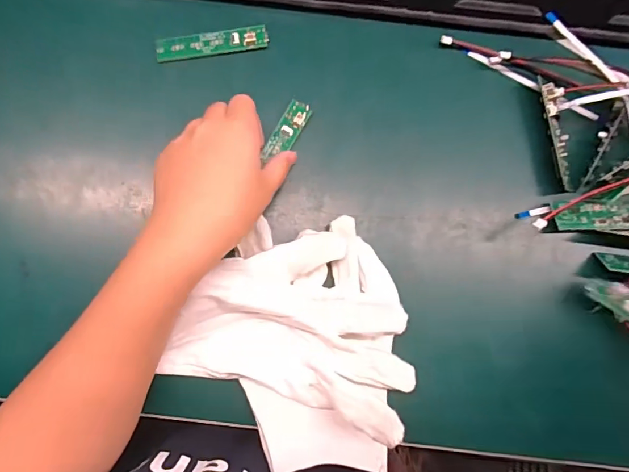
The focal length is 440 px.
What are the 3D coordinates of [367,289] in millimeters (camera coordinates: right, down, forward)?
(34, 37, 311)

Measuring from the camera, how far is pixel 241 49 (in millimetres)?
327

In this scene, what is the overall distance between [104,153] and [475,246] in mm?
275

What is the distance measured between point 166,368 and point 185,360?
1.4cm

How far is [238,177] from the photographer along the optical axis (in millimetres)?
253

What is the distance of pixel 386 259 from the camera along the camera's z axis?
329 mm

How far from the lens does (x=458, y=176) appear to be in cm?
34.6

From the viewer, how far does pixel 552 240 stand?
1.127 feet

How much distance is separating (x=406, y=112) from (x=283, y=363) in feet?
0.667

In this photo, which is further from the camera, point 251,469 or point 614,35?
point 614,35

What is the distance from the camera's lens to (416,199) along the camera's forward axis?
1.100ft

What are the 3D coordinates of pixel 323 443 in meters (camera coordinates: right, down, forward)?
(0.005, 0.138, 0.299)

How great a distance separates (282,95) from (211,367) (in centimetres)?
20.3

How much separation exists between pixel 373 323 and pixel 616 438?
18.1 centimetres

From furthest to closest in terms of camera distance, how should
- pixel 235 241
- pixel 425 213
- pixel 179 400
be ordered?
1. pixel 425 213
2. pixel 179 400
3. pixel 235 241

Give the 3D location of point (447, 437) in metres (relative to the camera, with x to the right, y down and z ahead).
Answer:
(0.089, 0.140, 0.325)

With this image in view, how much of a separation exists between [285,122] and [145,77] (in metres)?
0.110

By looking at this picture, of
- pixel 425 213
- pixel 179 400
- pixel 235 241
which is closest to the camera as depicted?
pixel 235 241

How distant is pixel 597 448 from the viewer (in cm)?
33.2

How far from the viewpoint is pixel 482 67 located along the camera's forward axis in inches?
14.05

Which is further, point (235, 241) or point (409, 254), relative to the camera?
point (409, 254)

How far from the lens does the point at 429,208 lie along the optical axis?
33.5 centimetres
